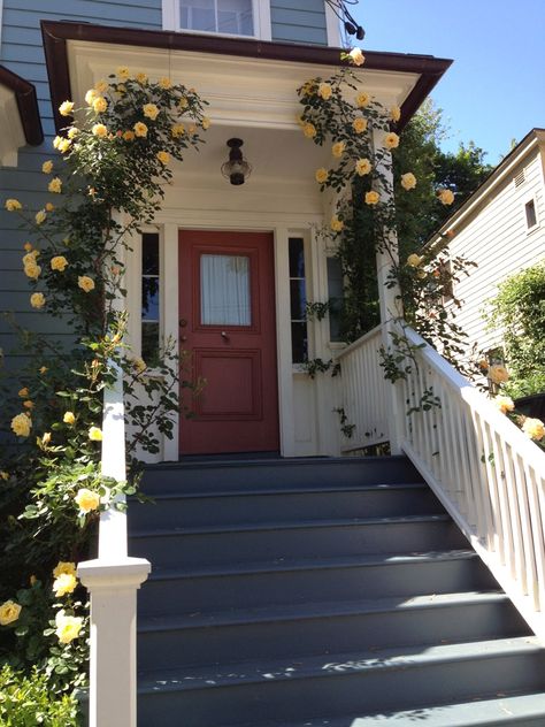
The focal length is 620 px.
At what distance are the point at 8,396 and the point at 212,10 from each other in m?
3.60

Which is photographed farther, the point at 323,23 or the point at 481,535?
the point at 323,23

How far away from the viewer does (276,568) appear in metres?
2.80

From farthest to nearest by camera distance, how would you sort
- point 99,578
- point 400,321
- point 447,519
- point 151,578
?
1. point 400,321
2. point 447,519
3. point 151,578
4. point 99,578

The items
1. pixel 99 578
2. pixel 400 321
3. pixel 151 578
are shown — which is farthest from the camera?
pixel 400 321

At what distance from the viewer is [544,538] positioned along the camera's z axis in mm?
2508

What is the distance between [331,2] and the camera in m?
5.29

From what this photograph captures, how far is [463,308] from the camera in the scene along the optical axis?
12.2m

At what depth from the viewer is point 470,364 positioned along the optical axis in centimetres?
391

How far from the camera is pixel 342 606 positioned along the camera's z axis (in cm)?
268

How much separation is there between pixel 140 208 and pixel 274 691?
103 inches

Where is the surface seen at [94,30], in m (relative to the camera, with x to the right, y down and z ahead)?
(-1.00, -1.86, 3.49)

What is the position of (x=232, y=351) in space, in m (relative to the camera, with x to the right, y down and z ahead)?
(-0.30, -0.09, 4.76)

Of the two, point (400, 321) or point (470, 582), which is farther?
point (400, 321)

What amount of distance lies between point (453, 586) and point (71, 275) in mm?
2474

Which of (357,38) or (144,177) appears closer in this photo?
(144,177)

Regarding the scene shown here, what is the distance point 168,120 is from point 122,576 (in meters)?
2.77

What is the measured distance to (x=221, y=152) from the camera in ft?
14.5

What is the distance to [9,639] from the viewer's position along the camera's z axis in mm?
2523

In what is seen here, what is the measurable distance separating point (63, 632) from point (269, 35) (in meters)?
4.86

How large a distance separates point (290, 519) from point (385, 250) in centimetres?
178

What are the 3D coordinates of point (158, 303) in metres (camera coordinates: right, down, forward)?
(-0.86, -0.46, 4.70)

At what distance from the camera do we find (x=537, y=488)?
2504 millimetres
